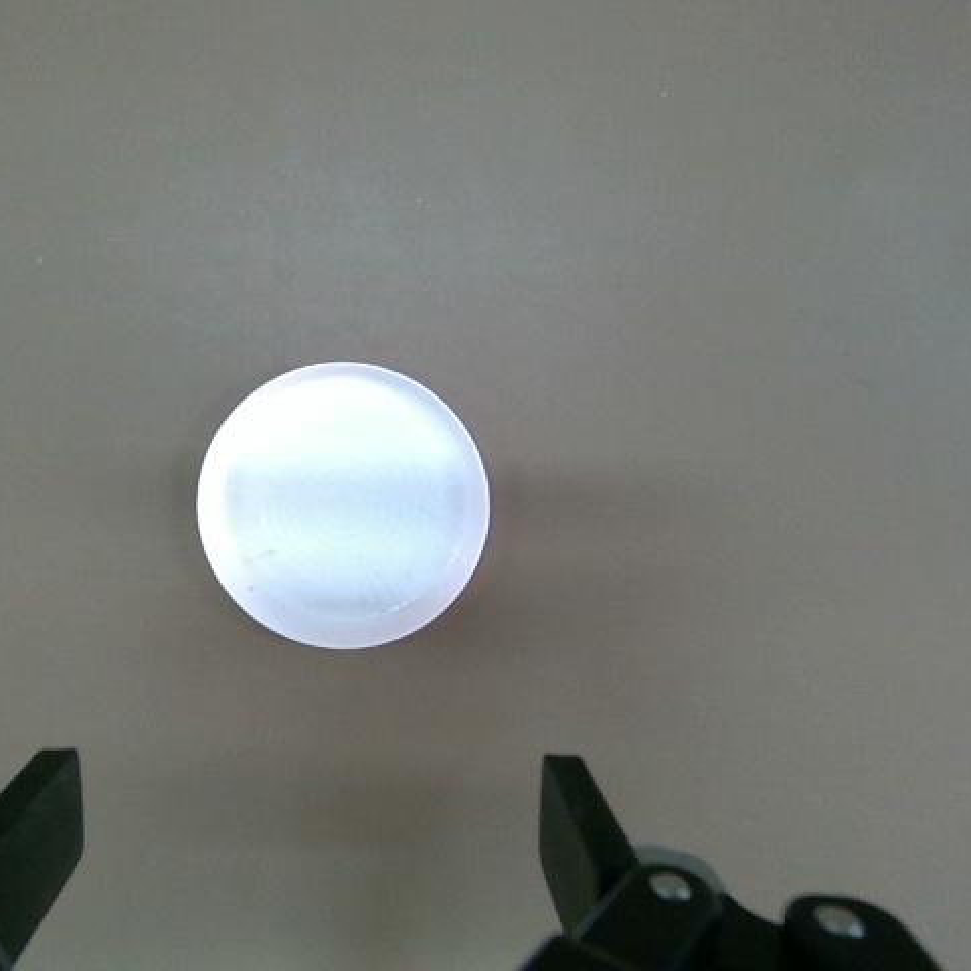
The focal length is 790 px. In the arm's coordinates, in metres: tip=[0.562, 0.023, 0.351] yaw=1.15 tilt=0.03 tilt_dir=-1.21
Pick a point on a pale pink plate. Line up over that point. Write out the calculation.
Pale pink plate: pixel (340, 502)
Going straight down, the gripper lands at: (361, 506)
Offset right in the picture: about -0.013 m
Offset up in the picture: about 0.002 m
Picture right, in the arm's axes = (cos(yaw), sin(yaw)) = (cos(1.15), sin(1.15)) = (0.408, 0.913)
Picture up, in the arm's axes = (-sin(yaw), cos(yaw)) = (-0.913, 0.408)
Move = offset right * picture right + offset up * picture up = -0.013 * (0.408, 0.913) + 0.002 * (-0.913, 0.408) = (-0.007, -0.011) m
Goal = tip + move = (0.562, 0.023) + (-0.007, -0.011) = (0.555, 0.012) m
Length of the move = sqrt((-0.007)^2 + (-0.011)^2) = 0.013 m
Lined up to begin with (within 0.02 m)? 0.013 < 0.02, so yes
